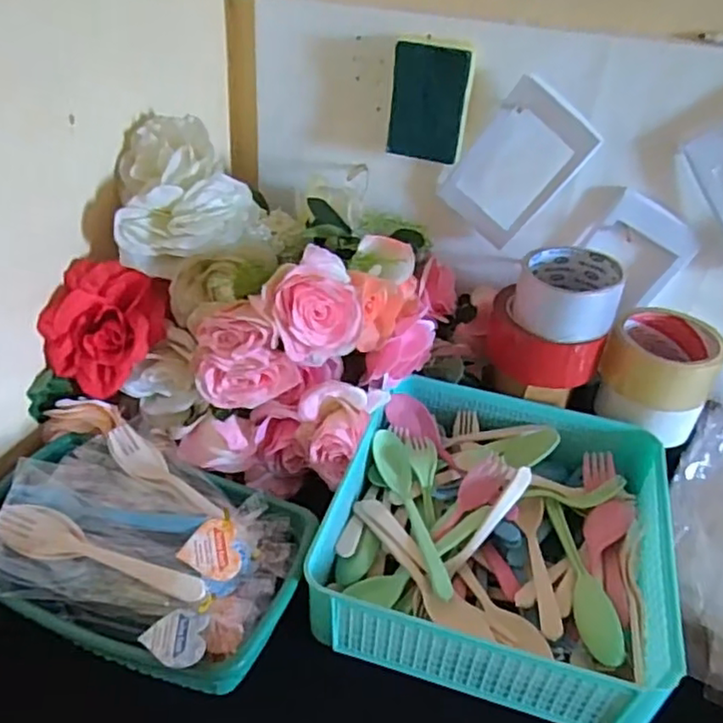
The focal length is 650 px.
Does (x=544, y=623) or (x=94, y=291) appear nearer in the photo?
(x=544, y=623)

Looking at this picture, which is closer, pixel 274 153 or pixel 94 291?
pixel 94 291

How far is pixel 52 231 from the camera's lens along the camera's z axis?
51.2 centimetres

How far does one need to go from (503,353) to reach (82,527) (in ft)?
1.241

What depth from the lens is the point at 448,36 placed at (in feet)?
1.900

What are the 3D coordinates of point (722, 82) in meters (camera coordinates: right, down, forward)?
(0.295, -0.228, 0.530)

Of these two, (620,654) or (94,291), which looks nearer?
(620,654)

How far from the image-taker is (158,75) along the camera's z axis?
1.930 ft

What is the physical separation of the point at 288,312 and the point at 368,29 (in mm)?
294

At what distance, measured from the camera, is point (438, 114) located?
0.599m

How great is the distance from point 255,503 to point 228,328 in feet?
0.427

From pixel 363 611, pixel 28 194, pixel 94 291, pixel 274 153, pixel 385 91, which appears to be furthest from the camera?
pixel 274 153

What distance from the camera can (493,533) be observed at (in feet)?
1.675

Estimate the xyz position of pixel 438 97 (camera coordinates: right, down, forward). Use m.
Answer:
(0.070, -0.241, 0.591)

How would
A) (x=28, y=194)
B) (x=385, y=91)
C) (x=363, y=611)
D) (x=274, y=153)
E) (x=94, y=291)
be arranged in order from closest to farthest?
(x=363, y=611) → (x=28, y=194) → (x=94, y=291) → (x=385, y=91) → (x=274, y=153)

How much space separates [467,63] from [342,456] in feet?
1.168

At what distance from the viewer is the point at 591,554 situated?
503 millimetres

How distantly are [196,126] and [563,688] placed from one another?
50.7 cm

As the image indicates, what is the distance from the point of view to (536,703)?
437 mm

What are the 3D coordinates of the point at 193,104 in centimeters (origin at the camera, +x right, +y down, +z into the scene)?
(-16.8, -25.5, 64.5)

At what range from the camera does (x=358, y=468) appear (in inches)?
20.94

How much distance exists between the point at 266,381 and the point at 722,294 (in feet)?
1.424

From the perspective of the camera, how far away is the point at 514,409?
23.71 inches
